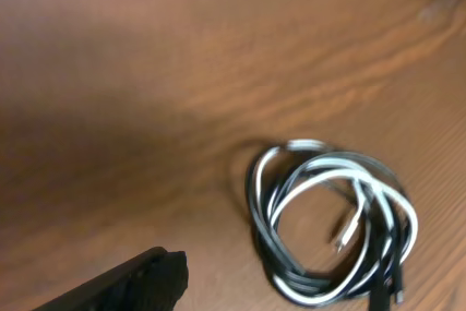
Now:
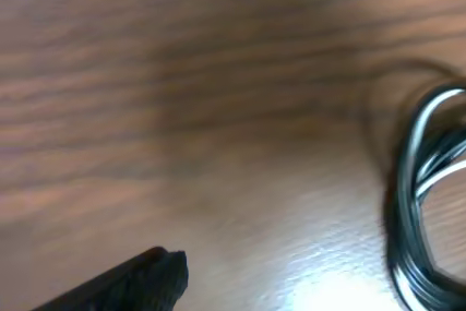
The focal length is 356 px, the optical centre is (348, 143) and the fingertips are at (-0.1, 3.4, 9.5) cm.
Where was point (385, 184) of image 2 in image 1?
[249, 226]
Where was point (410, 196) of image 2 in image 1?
[268, 228]
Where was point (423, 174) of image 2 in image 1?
[271, 209]
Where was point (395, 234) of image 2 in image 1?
[266, 256]
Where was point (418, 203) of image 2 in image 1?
[274, 230]
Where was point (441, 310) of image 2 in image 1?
[313, 292]
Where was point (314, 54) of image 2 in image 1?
[173, 154]
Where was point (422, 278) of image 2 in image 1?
[296, 276]
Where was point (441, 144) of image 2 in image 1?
[276, 185]
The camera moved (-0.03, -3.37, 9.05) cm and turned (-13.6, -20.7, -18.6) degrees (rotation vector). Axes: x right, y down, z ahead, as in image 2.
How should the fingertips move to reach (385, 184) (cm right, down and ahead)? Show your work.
Same point in image 1: (249, 226)
Lens distortion: small
Corrected for the turn = (249, 226) rotated by (13.6, 20.7, 18.6) degrees = (373, 126)
Disparity in y = 126 − 184 = -58 px
Pixels from centre = 126 − 143 = -17 px
Depth = (focal length × move down − pixels from centre × move ahead) ÷ disparity = (356 × (-3.37) − (-17) × 9.05) ÷ (-58) = (-1199.72 − (-153.85)) ÷ (-58) = -1045.87 ÷ (-58) = 18.0 cm
Right of the camera = (x − centre x) × depth ÷ focal length = (385 − 348) × 18.0 ÷ 356 = 1.9 cm
Down from the camera = (y − centre y) × depth ÷ focal length = (184 − 143) × 18.0 ÷ 356 = 2.1 cm
From the fingertips = (right, down, depth) − fingertips = (1.9, 2.1, 18.0) − (-0.1, 3.4, 9.5) = (2.0, -1.3, 8.5) cm
Would the fingertips close on that exact spot? no
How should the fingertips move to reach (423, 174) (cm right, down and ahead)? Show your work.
Same point in image 1: (271, 209)
Lens distortion: small
Corrected for the turn = (271, 209) rotated by (13.6, 20.7, 18.6) degrees = (397, 117)
Disparity in y = 117 − 174 = -57 px
Pixels from centre = 117 − 143 = -26 px
Depth = (focal length × move down − pixels from centre × move ahead) ÷ disparity = (356 × (-3.37) − (-26) × 9.05) ÷ (-57) = (-1199.72 − (-235.3)) ÷ (-57) = -964.42 ÷ (-57) = 16.9 cm
Right of the camera = (x − centre x) × depth ÷ focal length = (423 − 348) × 16.9 ÷ 356 = 3.6 cm
Down from the camera = (y − centre y) × depth ÷ focal length = (174 − 143) × 16.9 ÷ 356 = 1.5 cm
From the fingertips = (right, down, depth) − fingertips = (3.6, 1.5, 16.9) − (-0.1, 3.4, 9.5) = (3.7, -1.9, 7.4) cm
Would the fingertips close on that exact spot? no
